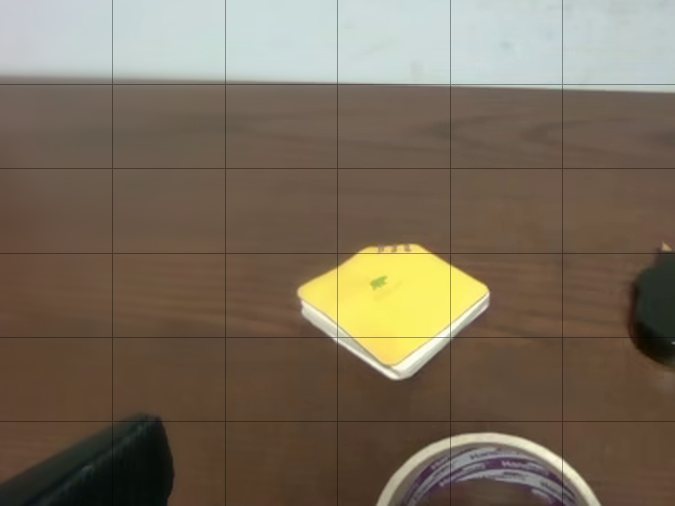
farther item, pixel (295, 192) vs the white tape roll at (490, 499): pixel (295, 192)
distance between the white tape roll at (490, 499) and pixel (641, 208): 10.2 inches
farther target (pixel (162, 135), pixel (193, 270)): pixel (162, 135)
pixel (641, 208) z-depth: 15.8 inches
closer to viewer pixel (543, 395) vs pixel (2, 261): pixel (543, 395)
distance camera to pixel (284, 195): 18.0 inches
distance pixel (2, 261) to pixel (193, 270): 5.0 inches
